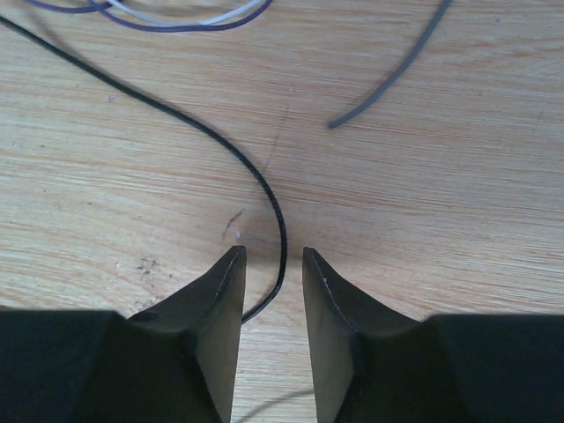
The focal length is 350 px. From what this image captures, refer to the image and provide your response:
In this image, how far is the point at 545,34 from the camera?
0.459 feet

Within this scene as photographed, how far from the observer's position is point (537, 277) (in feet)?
0.543

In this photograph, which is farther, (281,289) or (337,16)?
(281,289)

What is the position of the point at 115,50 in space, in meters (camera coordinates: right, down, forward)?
(-0.065, -0.063, 0.132)

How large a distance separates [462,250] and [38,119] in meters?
0.190

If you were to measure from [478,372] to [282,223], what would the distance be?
12.3cm

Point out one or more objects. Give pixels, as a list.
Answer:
- black wire (219,141)

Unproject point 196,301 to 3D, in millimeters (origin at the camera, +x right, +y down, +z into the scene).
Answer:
(-22, 22, 86)

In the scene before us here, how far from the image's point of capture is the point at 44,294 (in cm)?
15.3

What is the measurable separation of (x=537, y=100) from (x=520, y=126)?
0.039ft

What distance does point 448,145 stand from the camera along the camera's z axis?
0.487 ft

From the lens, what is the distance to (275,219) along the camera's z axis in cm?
15.2

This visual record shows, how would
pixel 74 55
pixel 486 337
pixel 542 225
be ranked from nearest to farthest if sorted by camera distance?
pixel 486 337 → pixel 74 55 → pixel 542 225

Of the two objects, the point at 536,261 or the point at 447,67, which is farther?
the point at 536,261

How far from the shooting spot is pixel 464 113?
0.478 ft

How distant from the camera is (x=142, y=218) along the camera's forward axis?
14.8cm

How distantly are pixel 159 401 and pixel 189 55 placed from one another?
123 millimetres

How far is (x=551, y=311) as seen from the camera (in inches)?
6.71
